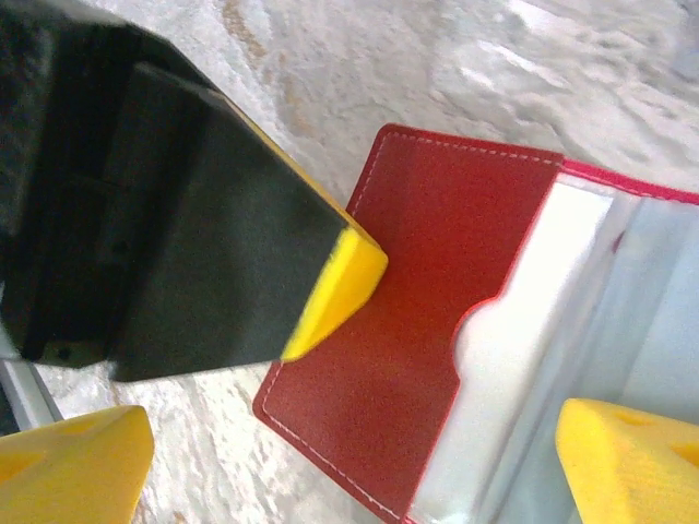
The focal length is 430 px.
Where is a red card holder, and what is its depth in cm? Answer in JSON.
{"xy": [450, 204], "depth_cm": 12.6}
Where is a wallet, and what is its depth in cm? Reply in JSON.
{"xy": [537, 288], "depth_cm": 11.2}
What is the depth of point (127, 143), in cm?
7.1
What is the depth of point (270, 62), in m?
0.18
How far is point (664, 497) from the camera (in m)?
0.06
